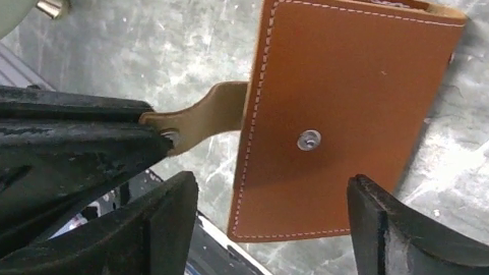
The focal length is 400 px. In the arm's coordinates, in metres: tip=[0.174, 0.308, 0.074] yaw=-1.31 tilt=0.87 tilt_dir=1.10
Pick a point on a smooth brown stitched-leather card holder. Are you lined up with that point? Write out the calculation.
Smooth brown stitched-leather card holder: at (351, 60)
Spot straight below the gripper: (278, 176)
Offset right in the image ~ 0.017 m
Offset up in the image ~ 0.042 m
Image right, in the arm's axes = (cos(yaw), sin(yaw)) = (cos(-1.31), sin(-1.31)) = (0.258, -0.966)
Image up, in the arm's axes = (-sin(yaw), cos(yaw)) = (0.966, 0.258)
Move = offset right * image right + offset up * image up = 0.017 * (0.258, -0.966) + 0.042 * (0.966, 0.258) = (0.045, -0.006) m
New position = tip + move = (0.174, 0.308) + (0.045, -0.006) = (0.219, 0.302) m
Length of the move = sqrt(0.045**2 + (-0.006)**2) = 0.045 m
Lined up (within 0.02 m)? 0.045 >= 0.02, so no
